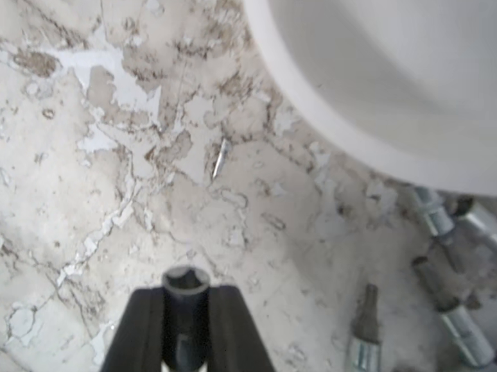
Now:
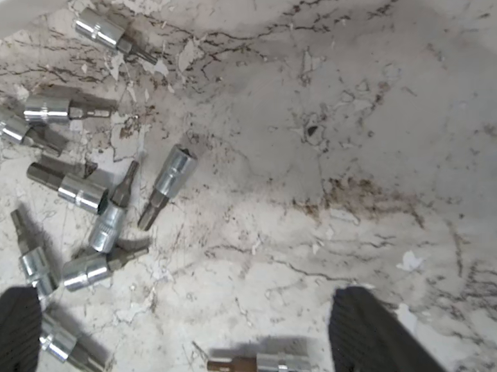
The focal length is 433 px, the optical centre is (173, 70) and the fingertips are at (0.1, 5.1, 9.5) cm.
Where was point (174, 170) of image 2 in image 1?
out of view
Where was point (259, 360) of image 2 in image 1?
out of view
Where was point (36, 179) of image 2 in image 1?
[427, 280]
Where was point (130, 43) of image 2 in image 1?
out of view
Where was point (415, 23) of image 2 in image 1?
out of view
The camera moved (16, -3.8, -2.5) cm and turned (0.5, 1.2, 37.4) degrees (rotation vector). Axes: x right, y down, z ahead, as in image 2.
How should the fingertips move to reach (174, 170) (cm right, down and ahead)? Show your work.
Same point in image 1: out of view, so can't triangulate
Estimated depth ≈ 16.4 cm
Right of the camera ≈ 0.0 cm
Down from the camera ≈ 3.5 cm
From the fingertips = (right, down, depth) - fingertips = (0.0, 3.5, 16.4) - (0.1, 5.1, 9.5) = (-0.1, -1.6, 6.9) cm
Would closing now pinch that exact spot? no
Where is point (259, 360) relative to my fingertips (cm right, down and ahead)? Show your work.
Same point in image 1: out of view, so can't triangulate
Estimated depth ≈ 16.1 cm
Right of the camera ≈ 3.2 cm
Down from the camera ≈ 10.1 cm
From the fingertips = (right, down, depth) - fingertips = (3.2, 10.1, 16.1) - (0.1, 5.1, 9.5) = (3.1, 5.0, 6.6) cm
Would closing now pinch that exact spot? no
